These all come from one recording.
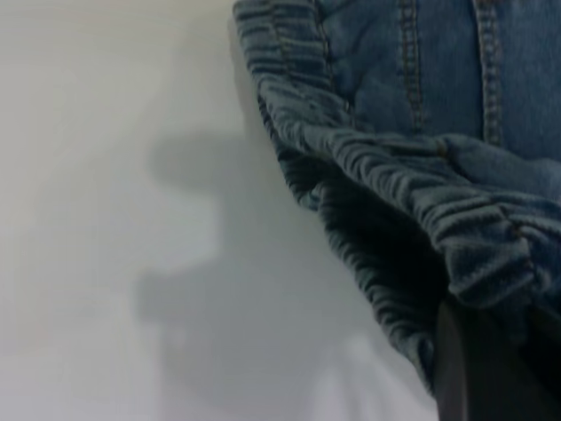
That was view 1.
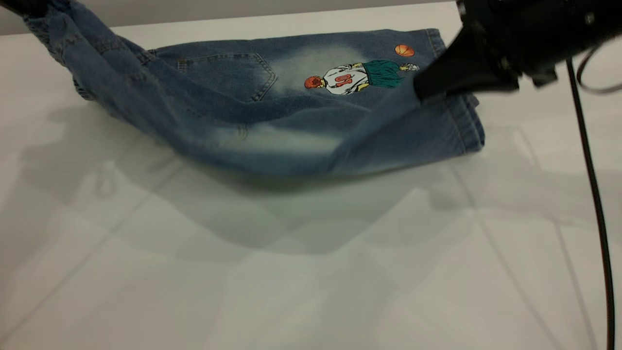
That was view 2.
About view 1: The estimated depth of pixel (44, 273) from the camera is 11.2 inches.
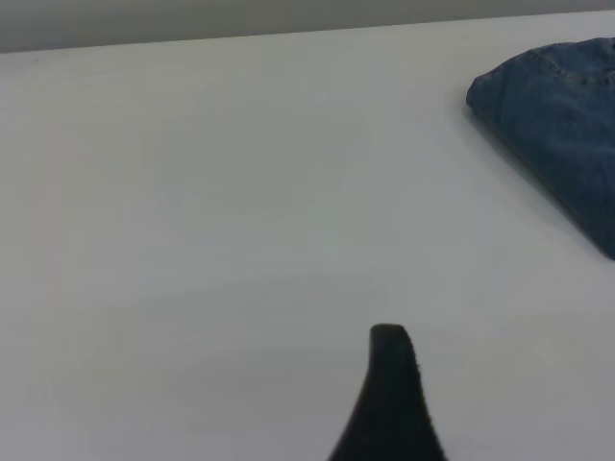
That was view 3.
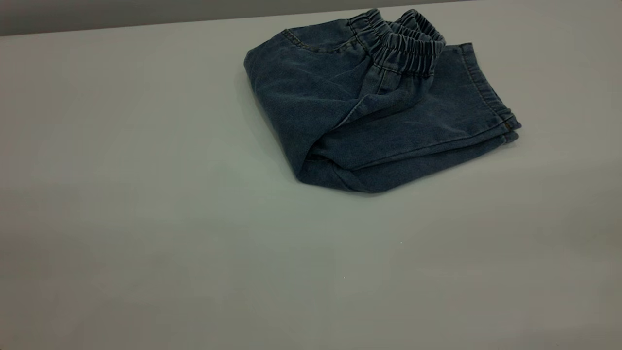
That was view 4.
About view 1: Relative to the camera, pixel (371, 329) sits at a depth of 11.6 inches.
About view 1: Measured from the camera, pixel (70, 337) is 11.2 inches away.
